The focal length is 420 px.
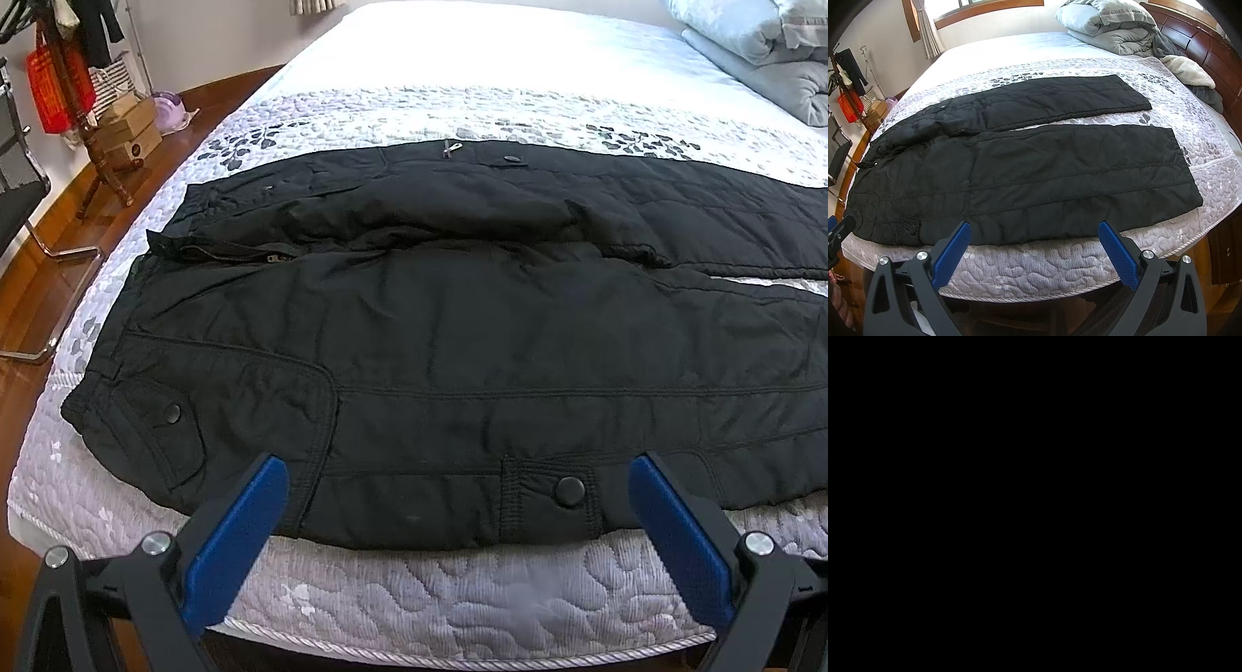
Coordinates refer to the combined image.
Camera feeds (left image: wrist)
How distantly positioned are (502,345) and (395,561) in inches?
5.48

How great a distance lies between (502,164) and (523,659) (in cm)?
38.7

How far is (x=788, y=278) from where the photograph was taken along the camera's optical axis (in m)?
0.276

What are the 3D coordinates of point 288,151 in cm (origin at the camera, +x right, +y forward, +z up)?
(-16.0, 46.7, 22.8)

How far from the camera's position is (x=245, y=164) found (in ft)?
1.512

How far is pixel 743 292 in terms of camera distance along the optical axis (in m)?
0.259

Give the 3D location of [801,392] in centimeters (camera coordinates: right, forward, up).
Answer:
(28.4, 20.5, -4.1)

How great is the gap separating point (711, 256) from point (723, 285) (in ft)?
0.125

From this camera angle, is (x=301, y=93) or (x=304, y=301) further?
(x=301, y=93)

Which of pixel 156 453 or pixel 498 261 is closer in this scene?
pixel 156 453

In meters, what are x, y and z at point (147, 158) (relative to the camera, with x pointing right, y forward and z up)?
(-1.360, 1.637, 0.883)

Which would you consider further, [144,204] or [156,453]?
[144,204]

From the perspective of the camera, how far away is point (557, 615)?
164 mm

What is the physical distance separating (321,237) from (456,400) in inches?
6.58

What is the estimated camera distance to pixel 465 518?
19.2 cm

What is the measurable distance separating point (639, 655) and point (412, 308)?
0.250m

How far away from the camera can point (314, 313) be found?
267 millimetres

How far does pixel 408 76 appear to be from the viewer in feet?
2.067

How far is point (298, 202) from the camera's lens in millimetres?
316

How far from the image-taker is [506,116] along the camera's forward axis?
1.615 ft

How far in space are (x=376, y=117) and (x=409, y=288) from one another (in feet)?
1.148

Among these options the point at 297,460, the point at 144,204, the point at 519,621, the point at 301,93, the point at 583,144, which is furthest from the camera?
the point at 144,204

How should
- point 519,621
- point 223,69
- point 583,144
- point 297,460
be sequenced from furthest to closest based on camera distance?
1. point 223,69
2. point 583,144
3. point 297,460
4. point 519,621
